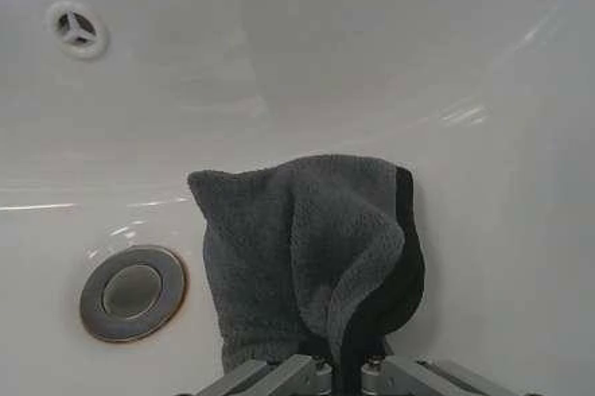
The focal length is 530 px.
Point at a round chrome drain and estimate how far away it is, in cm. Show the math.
Pixel: (133, 292)
Edges: (80, 316), (183, 272)
Size in the image = √((183 - 80)² + (316 - 272)²) = 112 px
True size ≈ 5.9 cm
Depth = focal length · true size / size in the image = 530 · 5.9 / 112 = 27.9 cm
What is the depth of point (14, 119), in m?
0.28
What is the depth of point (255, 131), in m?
0.27
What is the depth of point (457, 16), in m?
0.23
